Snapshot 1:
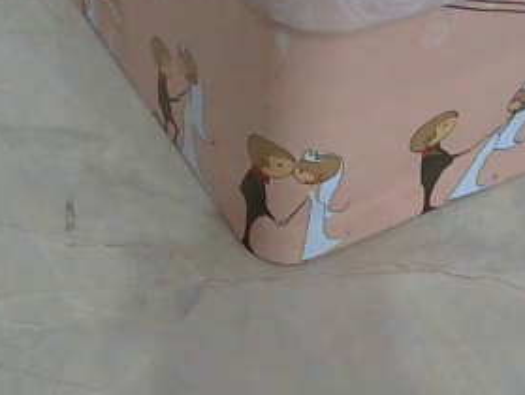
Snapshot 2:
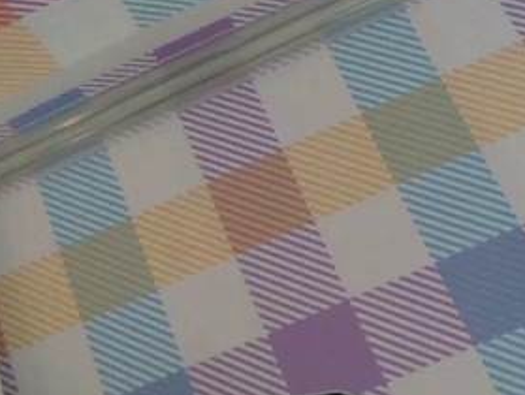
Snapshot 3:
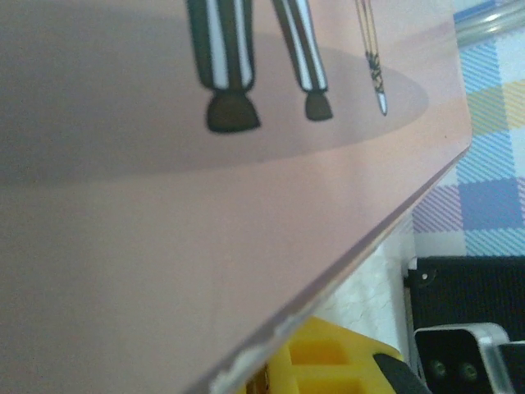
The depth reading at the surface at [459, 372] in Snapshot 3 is 16.7 centimeters.
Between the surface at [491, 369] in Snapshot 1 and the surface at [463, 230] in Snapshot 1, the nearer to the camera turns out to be the surface at [491, 369] in Snapshot 1.
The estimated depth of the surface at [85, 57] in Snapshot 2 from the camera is 75.5 centimeters.
